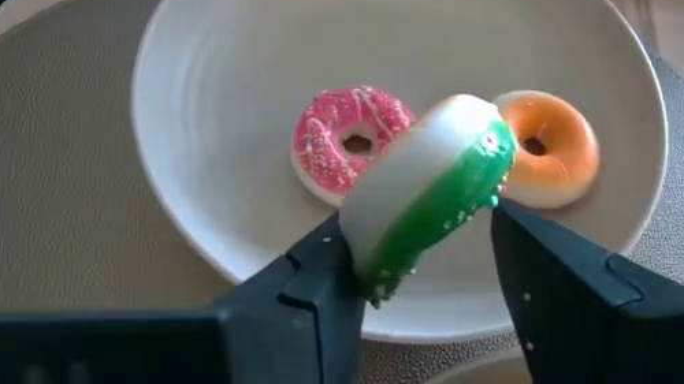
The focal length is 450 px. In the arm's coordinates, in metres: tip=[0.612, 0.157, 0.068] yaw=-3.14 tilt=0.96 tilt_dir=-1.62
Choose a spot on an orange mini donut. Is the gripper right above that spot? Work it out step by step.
Orange mini donut: at (550, 148)
Going straight down, the gripper lands at: (436, 216)
Gap right in the picture ≈ 0.057 m
Gap up in the picture ≈ 0.054 m
Picture right, in the arm's axes = (cos(yaw), sin(yaw)) = (cos(-3.14), sin(-3.14)) = (-1.000, -0.002)
Picture up, in the arm's axes = (-sin(yaw), cos(yaw)) = (0.002, -1.000)
Move = gap right × picture right + gap up × picture up = 0.057 × (-1.000, -0.002) + 0.054 × (0.002, -1.000) = (-0.057, -0.054) m
Target = tip + move = (0.612, 0.157) + (-0.057, -0.054) = (0.555, 0.103) m
Length of the move = √((-0.057)² + (-0.054)²) = 0.079 m
Lined up (within 0.02 m)? 0.079 ≥ 0.02, so no
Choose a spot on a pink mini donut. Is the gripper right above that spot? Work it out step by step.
Pink mini donut: at (348, 141)
Going straight down, the gripper lands at: (436, 216)
Gap right in the picture ≈ -0.025 m
Gap up in the picture ≈ 0.053 m
Picture right, in the arm's axes = (cos(yaw), sin(yaw)) = (cos(-3.14), sin(-3.14)) = (-1.000, -0.002)
Picture up, in the arm's axes = (-sin(yaw), cos(yaw)) = (0.002, -1.000)
Move = gap right × picture right + gap up × picture up = -0.025 × (-1.000, -0.002) + 0.053 × (0.002, -1.000) = (0.025, -0.053) m
Target = tip + move = (0.612, 0.157) + (0.025, -0.053) = (0.637, 0.104) m
Length of the move = √(0.025² + (-0.053)²) = 0.059 m
Lined up (within 0.02 m)? 0.059 ≥ 0.02, so no
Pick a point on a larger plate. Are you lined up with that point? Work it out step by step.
Larger plate: at (225, 55)
Going straight down, the gripper lands at: (436, 216)
Gap right in the picture ≈ -0.080 m
Gap up in the picture ≈ 0.090 m
Picture right, in the arm's axes = (cos(yaw), sin(yaw)) = (cos(-3.14), sin(-3.14)) = (-1.000, -0.002)
Picture up, in the arm's axes = (-sin(yaw), cos(yaw)) = (0.002, -1.000)
Move = gap right × picture right + gap up × picture up = -0.080 × (-1.000, -0.002) + 0.090 × (0.002, -1.000) = (0.080, -0.090) m
Target = tip + move = (0.612, 0.157) + (0.080, -0.090) = (0.692, 0.067) m
Length of the move = √(0.080² + (-0.090)²) = 0.120 m
Lined up (within 0.02 m)? 0.120 ≥ 0.02, so no
